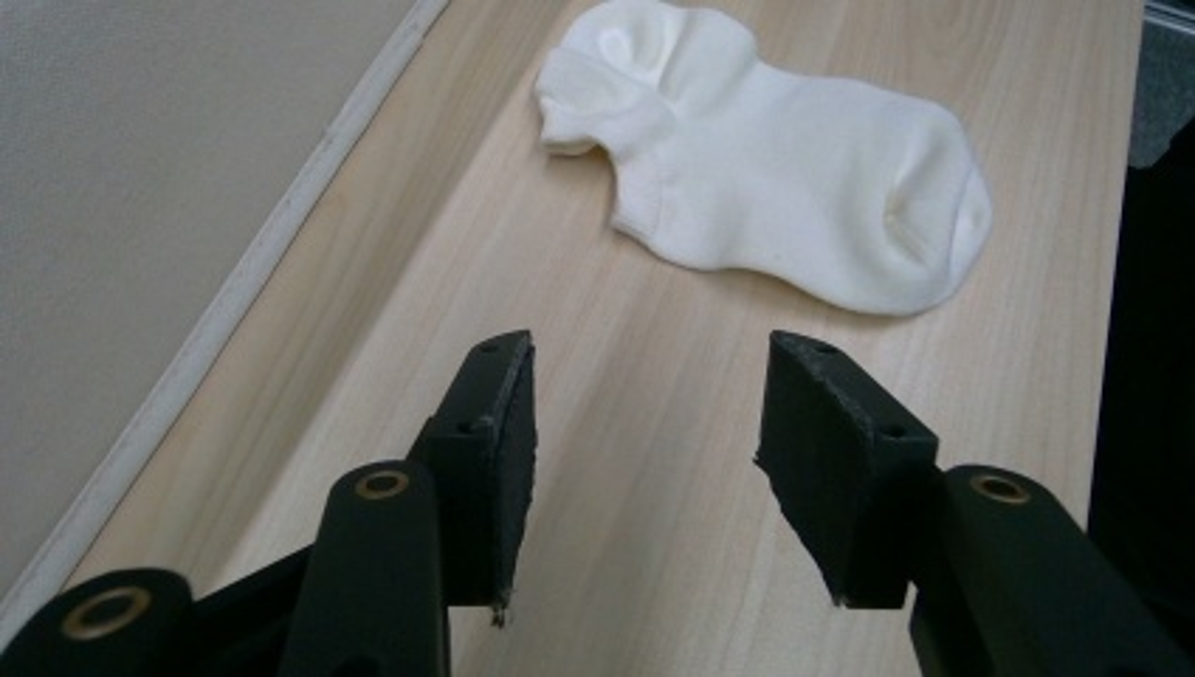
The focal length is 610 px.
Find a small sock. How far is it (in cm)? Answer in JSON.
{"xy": [801, 179], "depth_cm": 19.8}
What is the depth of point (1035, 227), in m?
0.197
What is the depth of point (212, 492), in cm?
16.3
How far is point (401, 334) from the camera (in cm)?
17.9
